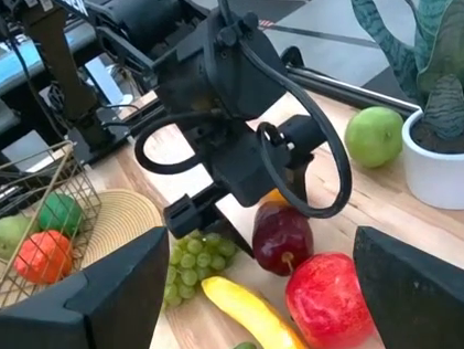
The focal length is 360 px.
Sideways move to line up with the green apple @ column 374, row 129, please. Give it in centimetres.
15.9 centimetres right
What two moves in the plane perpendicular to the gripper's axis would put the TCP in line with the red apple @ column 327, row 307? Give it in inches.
2.6 inches right, then 5.3 inches down
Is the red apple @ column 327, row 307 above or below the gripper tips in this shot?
below
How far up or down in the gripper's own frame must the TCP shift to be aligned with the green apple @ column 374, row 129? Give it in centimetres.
3.5 centimetres down
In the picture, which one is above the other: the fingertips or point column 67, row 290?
the fingertips
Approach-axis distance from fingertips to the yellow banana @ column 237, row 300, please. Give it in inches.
7.7 inches
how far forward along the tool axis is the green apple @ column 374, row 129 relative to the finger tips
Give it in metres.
0.322 metres
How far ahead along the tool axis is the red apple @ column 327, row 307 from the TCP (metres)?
0.132 metres
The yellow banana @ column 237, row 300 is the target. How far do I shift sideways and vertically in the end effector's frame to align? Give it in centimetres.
0.3 centimetres left, then 18.0 centimetres down
